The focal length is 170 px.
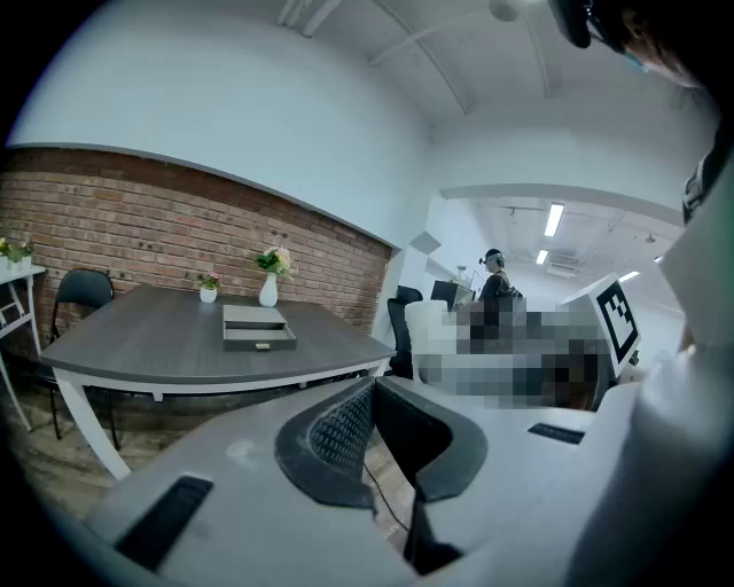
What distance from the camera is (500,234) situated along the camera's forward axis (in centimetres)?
369.1

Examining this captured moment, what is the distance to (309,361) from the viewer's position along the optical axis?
511 millimetres

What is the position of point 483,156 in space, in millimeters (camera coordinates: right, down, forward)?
(1081, -1315, 1216)

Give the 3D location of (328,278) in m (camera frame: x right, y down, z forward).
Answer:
(-0.333, -0.126, 1.358)

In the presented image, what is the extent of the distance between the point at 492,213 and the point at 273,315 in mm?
4194

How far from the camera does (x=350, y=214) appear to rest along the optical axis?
120.9 cm

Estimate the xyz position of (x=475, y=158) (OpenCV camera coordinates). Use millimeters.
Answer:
(1020, -1313, 1271)

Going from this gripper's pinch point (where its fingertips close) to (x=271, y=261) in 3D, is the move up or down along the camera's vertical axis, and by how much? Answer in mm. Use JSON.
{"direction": "up", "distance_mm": 226}

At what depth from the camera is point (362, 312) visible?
5.610 feet

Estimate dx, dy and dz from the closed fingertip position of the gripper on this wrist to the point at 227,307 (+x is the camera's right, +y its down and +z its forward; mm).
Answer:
(-591, 5, 481)

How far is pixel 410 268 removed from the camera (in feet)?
5.719

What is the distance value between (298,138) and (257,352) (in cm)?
119.4

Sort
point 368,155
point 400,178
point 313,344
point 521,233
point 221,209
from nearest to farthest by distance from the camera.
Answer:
1. point 313,344
2. point 221,209
3. point 368,155
4. point 400,178
5. point 521,233

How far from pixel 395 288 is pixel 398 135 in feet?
5.006

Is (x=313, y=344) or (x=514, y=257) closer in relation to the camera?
(x=313, y=344)

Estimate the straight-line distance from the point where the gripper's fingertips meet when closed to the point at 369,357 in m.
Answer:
0.600

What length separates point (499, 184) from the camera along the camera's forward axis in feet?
3.664

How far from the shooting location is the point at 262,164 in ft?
2.393

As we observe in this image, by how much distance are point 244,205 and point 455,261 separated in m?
2.747

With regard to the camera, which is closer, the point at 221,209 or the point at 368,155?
the point at 221,209

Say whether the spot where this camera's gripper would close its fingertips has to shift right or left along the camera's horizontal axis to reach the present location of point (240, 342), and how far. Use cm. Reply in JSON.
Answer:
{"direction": "left", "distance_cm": 38.6}

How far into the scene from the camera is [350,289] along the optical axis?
5.032 ft

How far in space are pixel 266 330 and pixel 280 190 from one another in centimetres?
78.2

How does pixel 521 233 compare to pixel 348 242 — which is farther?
pixel 521 233

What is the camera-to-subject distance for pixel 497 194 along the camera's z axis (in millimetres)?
1255

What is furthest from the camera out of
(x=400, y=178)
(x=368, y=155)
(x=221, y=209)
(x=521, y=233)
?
(x=521, y=233)

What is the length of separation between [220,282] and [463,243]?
3.208 meters
